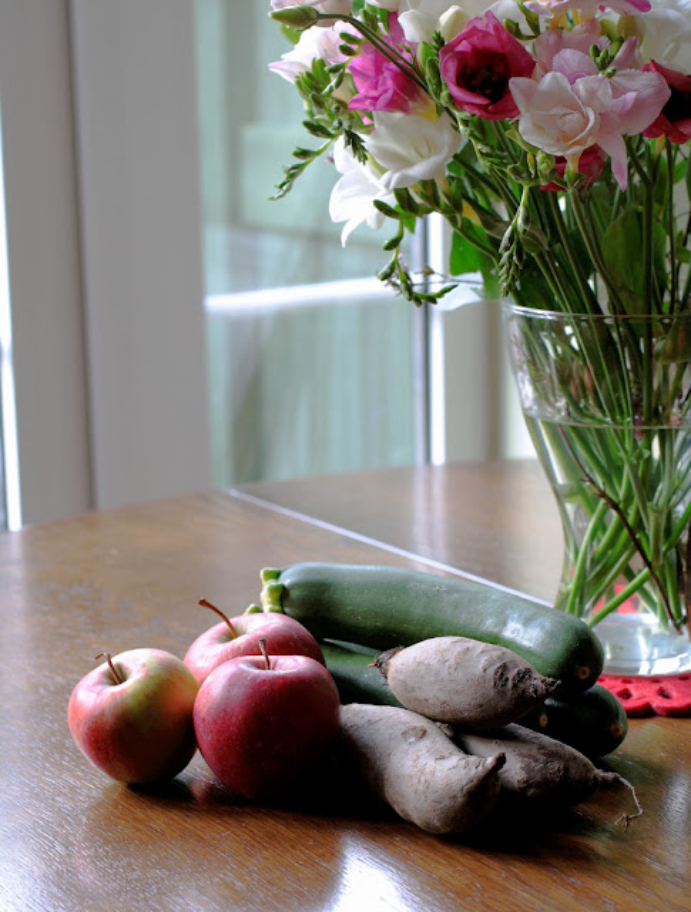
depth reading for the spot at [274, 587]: 43.2 inches
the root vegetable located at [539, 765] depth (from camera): 36.1 inches
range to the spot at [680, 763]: 40.2 inches
